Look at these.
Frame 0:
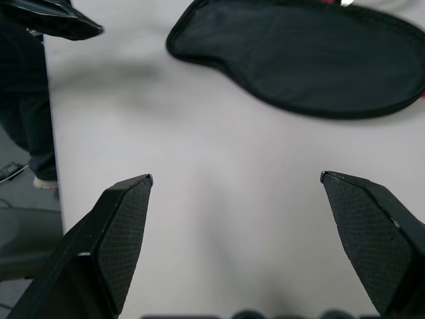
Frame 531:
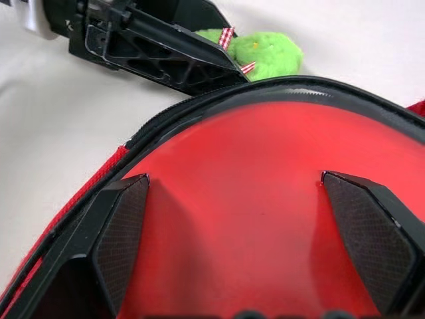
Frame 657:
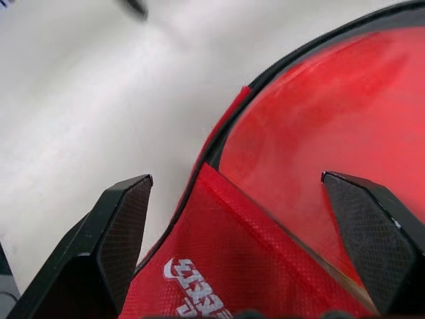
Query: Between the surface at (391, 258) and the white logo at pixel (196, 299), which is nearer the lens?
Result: It's the surface at (391, 258).
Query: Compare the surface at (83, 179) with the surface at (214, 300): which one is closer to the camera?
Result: the surface at (214, 300)
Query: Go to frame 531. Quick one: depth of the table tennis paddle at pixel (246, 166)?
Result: 10.9 centimeters from the camera.
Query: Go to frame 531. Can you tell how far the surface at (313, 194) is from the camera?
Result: Maybe 10.3 centimeters.
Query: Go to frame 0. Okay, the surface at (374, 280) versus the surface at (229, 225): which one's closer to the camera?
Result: Pretty sure it's the surface at (374, 280).
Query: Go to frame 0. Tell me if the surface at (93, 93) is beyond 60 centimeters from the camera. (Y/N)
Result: N.
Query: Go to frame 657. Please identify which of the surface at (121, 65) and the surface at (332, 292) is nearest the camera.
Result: Pretty sure it's the surface at (332, 292).
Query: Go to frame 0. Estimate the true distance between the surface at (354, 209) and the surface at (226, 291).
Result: Roughly 8.8 centimeters.
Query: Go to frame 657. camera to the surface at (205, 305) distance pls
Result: 9.9 centimeters.
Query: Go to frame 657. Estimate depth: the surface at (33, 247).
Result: That's 17.1 centimeters.
